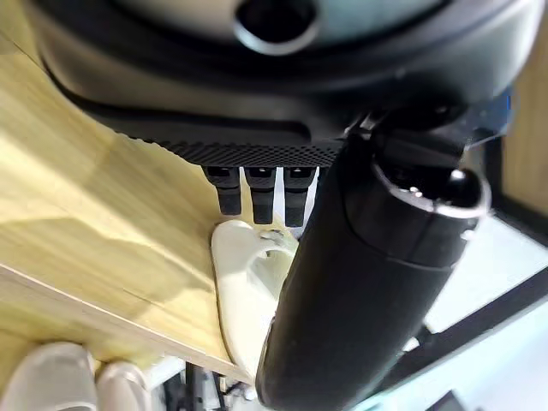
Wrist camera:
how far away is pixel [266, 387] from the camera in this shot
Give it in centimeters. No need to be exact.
10 cm

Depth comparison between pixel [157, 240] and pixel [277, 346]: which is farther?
pixel [157, 240]

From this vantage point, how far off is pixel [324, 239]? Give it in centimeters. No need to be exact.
6 cm

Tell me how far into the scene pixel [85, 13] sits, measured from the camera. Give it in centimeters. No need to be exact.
4 cm

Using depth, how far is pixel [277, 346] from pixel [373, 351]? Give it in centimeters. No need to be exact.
3 cm

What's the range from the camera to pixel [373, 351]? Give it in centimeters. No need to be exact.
7 cm

